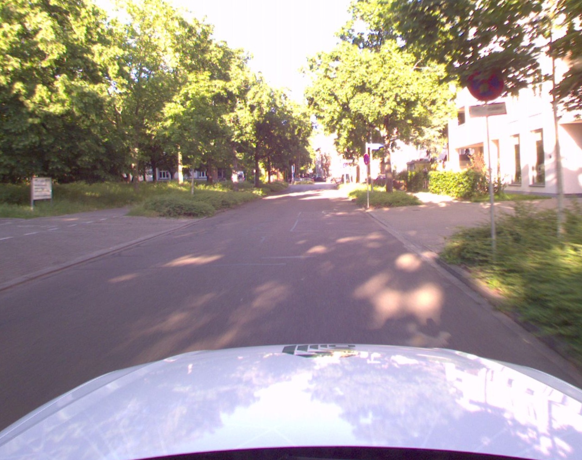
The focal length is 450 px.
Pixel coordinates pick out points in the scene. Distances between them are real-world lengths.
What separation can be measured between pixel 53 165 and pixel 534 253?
18.8m

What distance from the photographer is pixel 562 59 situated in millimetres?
6513

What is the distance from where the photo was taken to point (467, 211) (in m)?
17.2

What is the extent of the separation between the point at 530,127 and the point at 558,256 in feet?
70.4

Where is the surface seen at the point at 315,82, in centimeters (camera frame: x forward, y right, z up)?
(2175, 128, 737)

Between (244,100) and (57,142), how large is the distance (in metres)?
16.0

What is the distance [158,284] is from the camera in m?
6.90

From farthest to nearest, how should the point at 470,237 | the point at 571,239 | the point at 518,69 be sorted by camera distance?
the point at 470,237, the point at 518,69, the point at 571,239

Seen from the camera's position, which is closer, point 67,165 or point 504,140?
point 67,165

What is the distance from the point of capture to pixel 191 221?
1766 cm

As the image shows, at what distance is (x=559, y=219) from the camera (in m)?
6.67

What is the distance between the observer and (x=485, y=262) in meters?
6.63

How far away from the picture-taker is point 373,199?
2184cm

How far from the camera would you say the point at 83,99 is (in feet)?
62.2

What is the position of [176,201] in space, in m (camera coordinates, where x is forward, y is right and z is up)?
(19.26, -4.79, 1.26)

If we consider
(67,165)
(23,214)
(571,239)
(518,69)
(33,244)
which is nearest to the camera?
(571,239)

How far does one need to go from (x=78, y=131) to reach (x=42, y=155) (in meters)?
1.98

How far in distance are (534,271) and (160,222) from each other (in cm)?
1389

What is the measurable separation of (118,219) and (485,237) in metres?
13.4

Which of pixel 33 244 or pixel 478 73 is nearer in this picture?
pixel 478 73

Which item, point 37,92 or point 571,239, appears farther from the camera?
point 37,92

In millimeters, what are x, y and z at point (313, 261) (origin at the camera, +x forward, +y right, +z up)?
(8255, 438, -536)

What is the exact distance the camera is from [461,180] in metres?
23.4
